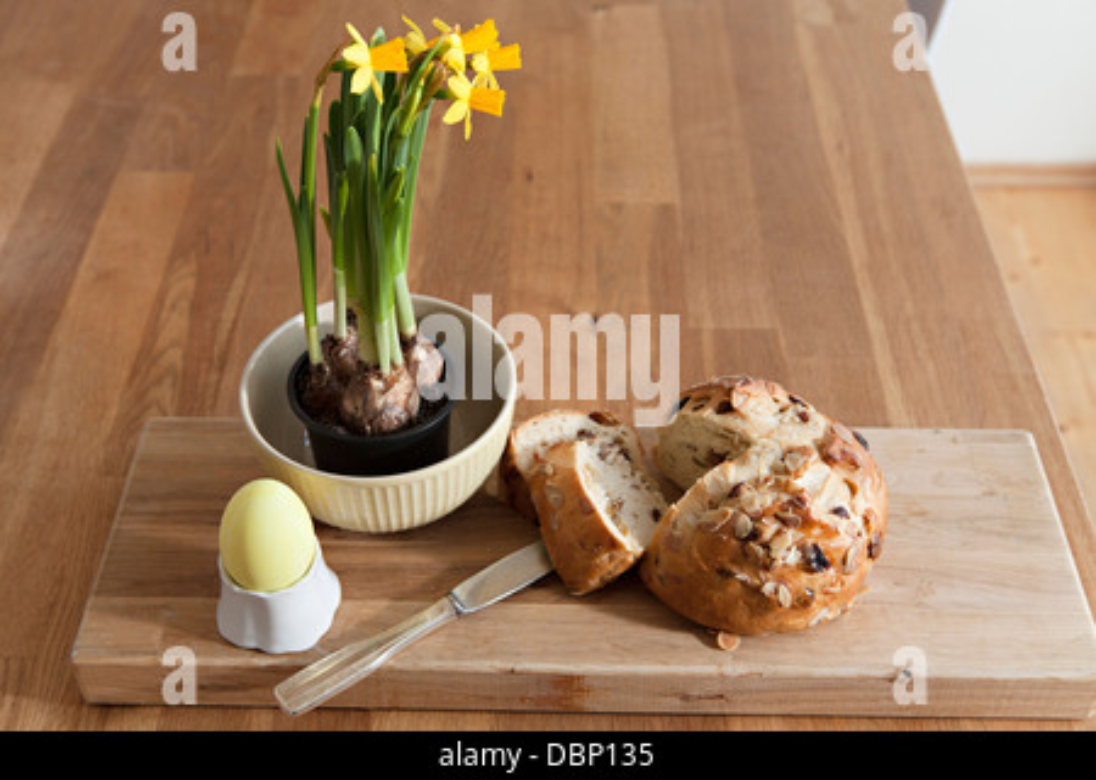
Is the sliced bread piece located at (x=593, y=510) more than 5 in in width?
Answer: No
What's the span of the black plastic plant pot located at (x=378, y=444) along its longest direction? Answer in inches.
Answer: 2.9 in
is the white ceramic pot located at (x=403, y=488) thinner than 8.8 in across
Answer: Yes
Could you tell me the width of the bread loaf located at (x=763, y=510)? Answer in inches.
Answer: 4.6 in
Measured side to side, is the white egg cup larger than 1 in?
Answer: Yes
